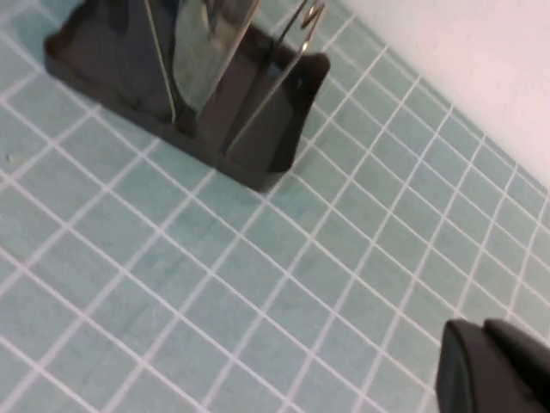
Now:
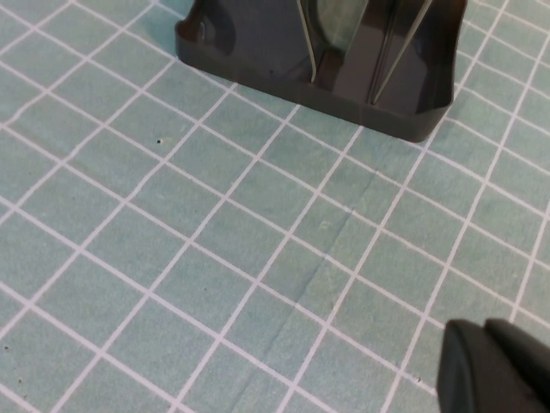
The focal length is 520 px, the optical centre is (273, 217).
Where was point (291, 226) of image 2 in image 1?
[128, 262]
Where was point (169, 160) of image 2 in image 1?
[17, 180]
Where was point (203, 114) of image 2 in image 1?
[60, 134]
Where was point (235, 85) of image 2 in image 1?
[98, 108]
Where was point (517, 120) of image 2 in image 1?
[352, 183]
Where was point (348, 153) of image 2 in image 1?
[196, 195]
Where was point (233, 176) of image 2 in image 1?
[79, 205]
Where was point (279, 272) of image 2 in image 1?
[108, 307]
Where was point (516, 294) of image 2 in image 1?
[313, 343]
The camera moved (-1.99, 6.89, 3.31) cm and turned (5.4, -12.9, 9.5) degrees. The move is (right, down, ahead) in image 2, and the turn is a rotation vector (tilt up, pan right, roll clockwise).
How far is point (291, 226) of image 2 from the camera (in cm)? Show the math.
In image 1: (128, 262)
Lens distortion: small
Without the rotation = (128, 262) rotated by (-5.4, 12.9, -9.5) degrees = (260, 323)
Parallax in y = 323 - 226 = 97 px
Pixels from centre = 323 - 217 = 106 px
Depth = (focal length * move down - pixels from centre * move ahead) / parallax = (520 * 6.89 - 106 * 3.31) / 97 = (3582.8 - 350.86) / 97 = 3231.94 / 97 = 33.3 cm
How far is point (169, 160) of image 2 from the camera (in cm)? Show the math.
In image 1: (17, 180)
Lens distortion: small
Without the rotation = (17, 180) rotated by (-5.4, 12.9, -9.5) degrees = (151, 260)
Parallax in y = 260 - 160 = 100 px
Pixels from centre = 260 - 217 = 43 px
Depth = (focal length * move down - pixels from centre * move ahead) / parallax = (520 * 6.89 - 43 * 3.31) / 100 = (3582.8 - 142.33) / 100 = 3440.47 / 100 = 34.4 cm
